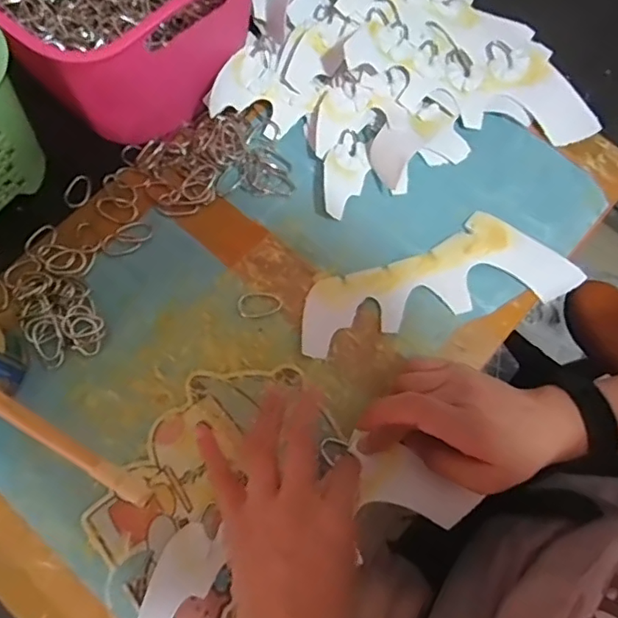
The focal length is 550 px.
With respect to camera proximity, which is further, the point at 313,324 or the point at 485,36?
the point at 485,36

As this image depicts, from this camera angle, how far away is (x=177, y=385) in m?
0.399

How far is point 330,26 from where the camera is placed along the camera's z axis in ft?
1.536

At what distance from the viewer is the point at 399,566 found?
1.734 ft

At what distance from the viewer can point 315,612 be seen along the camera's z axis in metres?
0.296

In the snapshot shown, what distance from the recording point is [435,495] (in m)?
0.385

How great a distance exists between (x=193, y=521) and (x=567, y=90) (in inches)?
18.13

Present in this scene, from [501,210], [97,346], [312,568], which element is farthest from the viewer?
[501,210]

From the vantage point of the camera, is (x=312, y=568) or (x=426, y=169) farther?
(x=426, y=169)

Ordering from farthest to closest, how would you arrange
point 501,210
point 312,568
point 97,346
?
point 501,210 > point 97,346 > point 312,568

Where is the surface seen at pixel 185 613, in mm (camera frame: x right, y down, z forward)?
(-79, 195, 351)

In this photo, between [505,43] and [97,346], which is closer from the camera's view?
[97,346]

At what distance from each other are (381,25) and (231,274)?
0.243 metres

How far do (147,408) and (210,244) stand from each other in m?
0.135

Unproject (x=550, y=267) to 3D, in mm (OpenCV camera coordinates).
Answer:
(193, -33, 440)

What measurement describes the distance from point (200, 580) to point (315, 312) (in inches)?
7.72

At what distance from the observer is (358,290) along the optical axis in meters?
0.424

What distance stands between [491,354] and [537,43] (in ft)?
0.947

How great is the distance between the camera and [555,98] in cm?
48.1

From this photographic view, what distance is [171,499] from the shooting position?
374 mm

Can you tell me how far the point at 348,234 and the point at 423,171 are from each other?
9.2cm

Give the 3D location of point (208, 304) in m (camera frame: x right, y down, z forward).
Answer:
(-0.077, -0.003, 0.420)

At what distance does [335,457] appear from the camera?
0.388 m
